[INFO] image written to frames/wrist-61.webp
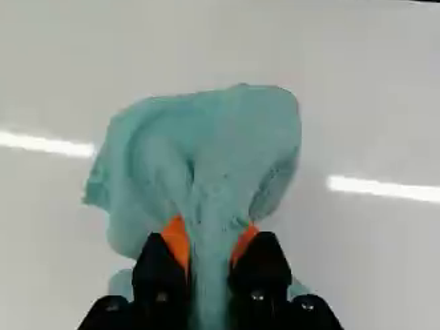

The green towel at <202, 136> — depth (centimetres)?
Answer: 14.9
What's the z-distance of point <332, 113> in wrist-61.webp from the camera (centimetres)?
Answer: 36.2
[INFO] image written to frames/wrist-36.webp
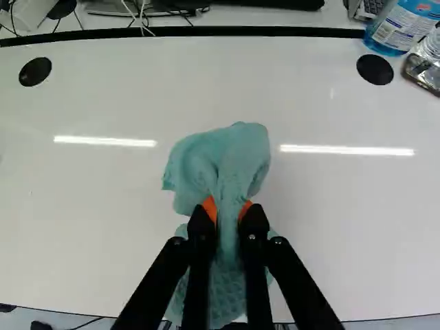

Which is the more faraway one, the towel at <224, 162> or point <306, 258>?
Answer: point <306, 258>
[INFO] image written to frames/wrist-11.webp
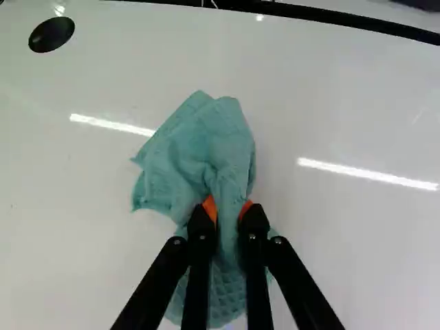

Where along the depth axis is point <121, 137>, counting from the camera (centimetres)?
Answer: 22.9
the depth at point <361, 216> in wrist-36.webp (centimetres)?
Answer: 29.9
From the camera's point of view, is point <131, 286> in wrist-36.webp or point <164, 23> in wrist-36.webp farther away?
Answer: point <164, 23> in wrist-36.webp
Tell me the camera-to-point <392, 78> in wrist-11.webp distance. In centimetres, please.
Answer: 25.1
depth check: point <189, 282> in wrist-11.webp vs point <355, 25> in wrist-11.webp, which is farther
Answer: point <355, 25> in wrist-11.webp
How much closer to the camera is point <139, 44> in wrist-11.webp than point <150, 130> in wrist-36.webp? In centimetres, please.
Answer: 7.3
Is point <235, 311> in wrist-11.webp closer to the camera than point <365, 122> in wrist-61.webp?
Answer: yes
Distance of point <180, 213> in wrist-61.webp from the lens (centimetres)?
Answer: 13.8
